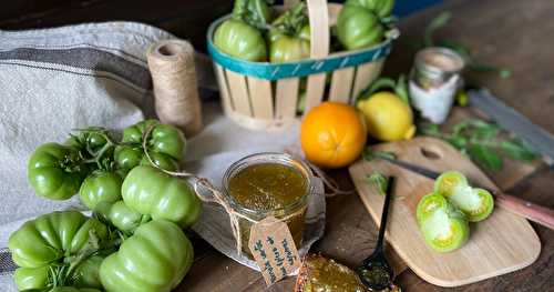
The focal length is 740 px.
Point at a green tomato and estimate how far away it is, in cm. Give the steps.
Location: (53, 238)
Edges: (10, 250), (103, 224)
Apparent size = sqrt((103 - 10)^2 + (250 - 224)^2) = 97 px
Physical size: about 9.1 cm
Depth = focal length * physical size / apparent size = 740 * 9.1 / 97 = 69.4 cm
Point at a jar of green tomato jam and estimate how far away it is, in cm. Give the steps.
Location: (268, 192)
Edges: (223, 184), (307, 199)
Apparent size = sqrt((307 - 223)^2 + (199 - 184)^2) = 85 px
Physical size: about 8.6 cm
Depth = focal length * physical size / apparent size = 740 * 8.6 / 85 = 74.9 cm
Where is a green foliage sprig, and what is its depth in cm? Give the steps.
Location: (483, 142)
Edges: (421, 127), (536, 157)
Apparent size = sqrt((536 - 421)^2 + (157 - 127)^2) = 119 px
Physical size: about 15.0 cm
Depth = focal length * physical size / apparent size = 740 * 15.0 / 119 = 93.3 cm
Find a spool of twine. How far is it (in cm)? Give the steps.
Location: (175, 84)
Edges: (165, 40), (187, 137)
Apparent size = sqrt((187 - 165)^2 + (137 - 40)^2) = 99 px
Physical size: about 11.3 cm
Depth = focal length * physical size / apparent size = 740 * 11.3 / 99 = 84.5 cm
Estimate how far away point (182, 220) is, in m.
0.719
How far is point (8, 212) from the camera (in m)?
0.793
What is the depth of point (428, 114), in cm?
95.5
